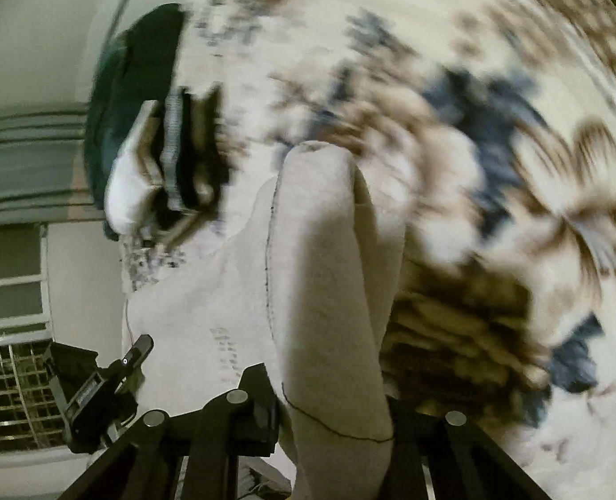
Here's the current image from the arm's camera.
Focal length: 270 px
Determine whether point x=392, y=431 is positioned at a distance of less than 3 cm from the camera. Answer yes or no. no
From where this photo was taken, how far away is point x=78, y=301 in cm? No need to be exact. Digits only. 109
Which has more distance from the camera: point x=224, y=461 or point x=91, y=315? point x=91, y=315
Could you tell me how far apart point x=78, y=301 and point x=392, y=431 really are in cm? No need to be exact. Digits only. 164
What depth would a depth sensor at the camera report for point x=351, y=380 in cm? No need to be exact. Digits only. 7
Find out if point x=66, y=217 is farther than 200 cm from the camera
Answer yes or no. no
